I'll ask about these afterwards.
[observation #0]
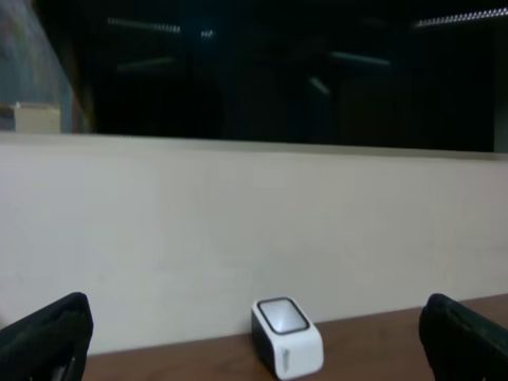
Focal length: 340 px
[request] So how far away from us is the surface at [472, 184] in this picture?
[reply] Roughly 857 mm
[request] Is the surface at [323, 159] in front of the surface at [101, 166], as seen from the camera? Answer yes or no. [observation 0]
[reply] No
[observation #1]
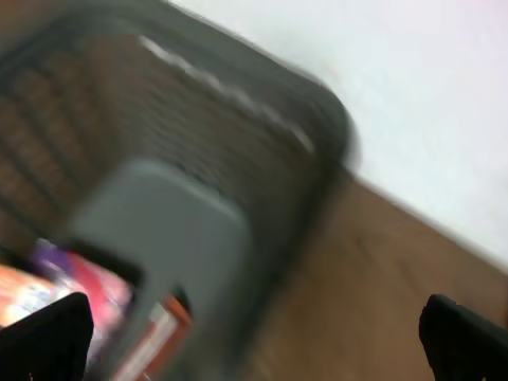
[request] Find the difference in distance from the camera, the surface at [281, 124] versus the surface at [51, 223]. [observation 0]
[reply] Roughly 223 mm
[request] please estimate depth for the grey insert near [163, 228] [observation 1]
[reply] Roughly 486 mm
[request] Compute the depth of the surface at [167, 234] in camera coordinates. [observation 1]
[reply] Roughly 483 mm
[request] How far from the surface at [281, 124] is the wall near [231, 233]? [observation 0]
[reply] Roughly 282 mm
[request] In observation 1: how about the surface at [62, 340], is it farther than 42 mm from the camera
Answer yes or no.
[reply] Yes
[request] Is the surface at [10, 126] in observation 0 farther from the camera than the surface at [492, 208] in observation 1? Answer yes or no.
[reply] Yes
